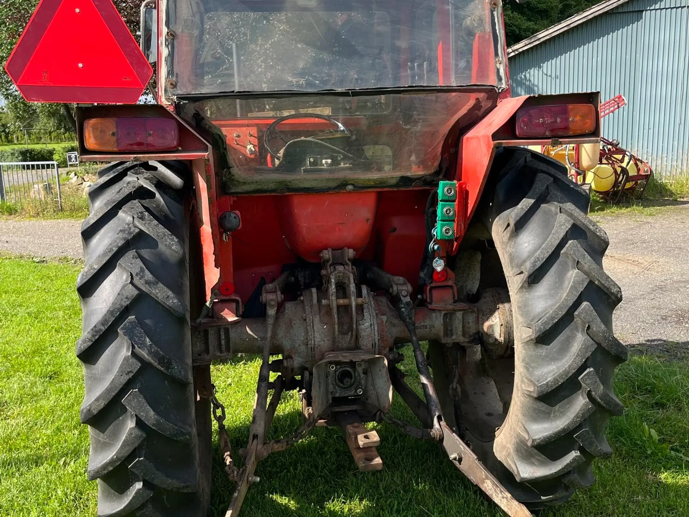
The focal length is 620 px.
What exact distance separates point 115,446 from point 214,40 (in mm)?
1607

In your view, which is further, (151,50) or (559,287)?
(151,50)

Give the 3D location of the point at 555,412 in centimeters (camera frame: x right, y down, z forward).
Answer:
(79, 57, 231)

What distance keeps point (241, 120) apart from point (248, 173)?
24 cm

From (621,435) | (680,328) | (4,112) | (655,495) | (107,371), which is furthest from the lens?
(4,112)

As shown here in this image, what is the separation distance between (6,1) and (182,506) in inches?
674

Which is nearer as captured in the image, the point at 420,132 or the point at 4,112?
the point at 420,132

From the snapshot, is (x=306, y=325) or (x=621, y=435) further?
(x=621, y=435)

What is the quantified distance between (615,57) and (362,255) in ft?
47.3

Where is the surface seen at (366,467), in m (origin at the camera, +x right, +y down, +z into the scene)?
(0.09, 0.84, 2.50)

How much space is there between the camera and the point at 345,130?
8.51 ft

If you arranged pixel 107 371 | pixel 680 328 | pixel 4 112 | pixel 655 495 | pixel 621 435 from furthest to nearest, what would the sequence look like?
pixel 4 112 > pixel 680 328 > pixel 621 435 > pixel 655 495 > pixel 107 371

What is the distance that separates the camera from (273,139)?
256cm

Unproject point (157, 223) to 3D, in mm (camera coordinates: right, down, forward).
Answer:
(-684, -130, 2275)

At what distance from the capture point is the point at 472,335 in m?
2.94

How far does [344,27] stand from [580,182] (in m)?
11.2

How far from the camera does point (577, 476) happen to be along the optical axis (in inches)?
94.6

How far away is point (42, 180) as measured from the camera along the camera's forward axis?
52.0ft

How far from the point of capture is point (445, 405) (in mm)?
3484

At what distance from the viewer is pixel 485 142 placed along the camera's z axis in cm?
240

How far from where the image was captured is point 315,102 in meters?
2.50

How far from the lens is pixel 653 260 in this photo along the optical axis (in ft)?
27.0

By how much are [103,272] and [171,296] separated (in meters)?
0.26
